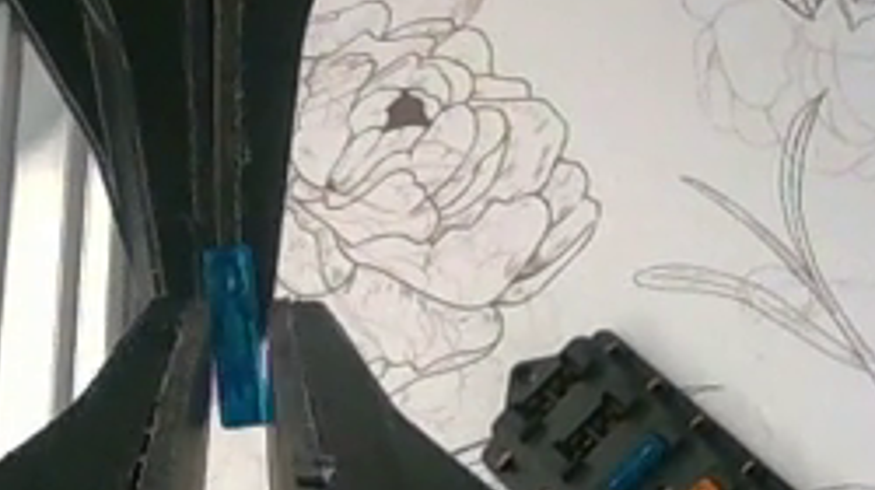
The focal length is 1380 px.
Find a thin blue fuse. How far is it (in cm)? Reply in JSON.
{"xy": [232, 292], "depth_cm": 15.4}
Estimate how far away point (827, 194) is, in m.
0.392
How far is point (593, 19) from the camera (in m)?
0.439
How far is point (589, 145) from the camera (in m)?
0.423
